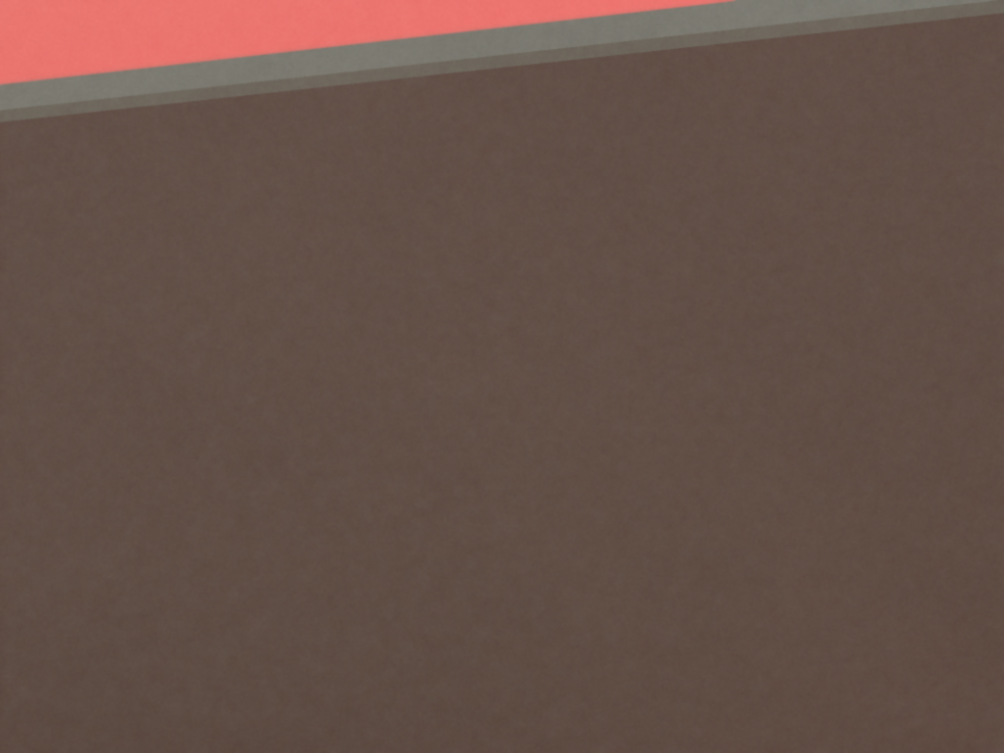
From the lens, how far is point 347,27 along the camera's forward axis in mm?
856

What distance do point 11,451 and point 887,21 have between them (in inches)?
5.34

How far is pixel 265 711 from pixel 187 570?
1.40 inches

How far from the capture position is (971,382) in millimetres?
215

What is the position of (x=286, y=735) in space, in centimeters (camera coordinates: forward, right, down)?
(28.4, -3.6, 6.0)

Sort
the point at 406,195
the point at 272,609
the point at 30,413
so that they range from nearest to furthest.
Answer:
the point at 406,195
the point at 30,413
the point at 272,609

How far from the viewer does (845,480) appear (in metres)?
0.229

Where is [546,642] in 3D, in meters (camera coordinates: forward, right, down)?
(0.260, 0.007, 0.040)

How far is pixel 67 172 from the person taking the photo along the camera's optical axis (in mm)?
207

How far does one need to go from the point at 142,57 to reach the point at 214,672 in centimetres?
64.7

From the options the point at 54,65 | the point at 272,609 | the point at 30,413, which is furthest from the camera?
the point at 54,65

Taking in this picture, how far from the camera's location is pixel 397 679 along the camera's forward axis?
27.0 cm

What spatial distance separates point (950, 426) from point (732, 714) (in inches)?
2.74

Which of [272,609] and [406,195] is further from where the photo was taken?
[272,609]

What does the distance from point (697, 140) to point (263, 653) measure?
4.69 inches

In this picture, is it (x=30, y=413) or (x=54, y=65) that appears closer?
(x=30, y=413)

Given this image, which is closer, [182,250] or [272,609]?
[182,250]

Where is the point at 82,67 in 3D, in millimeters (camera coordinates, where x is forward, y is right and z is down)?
(873, -214, -158)

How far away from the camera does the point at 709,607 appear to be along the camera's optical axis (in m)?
0.250

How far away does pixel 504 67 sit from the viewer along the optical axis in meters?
0.190

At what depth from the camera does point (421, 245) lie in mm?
209

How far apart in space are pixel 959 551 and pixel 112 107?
0.128 m

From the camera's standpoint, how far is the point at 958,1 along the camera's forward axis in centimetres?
18.1
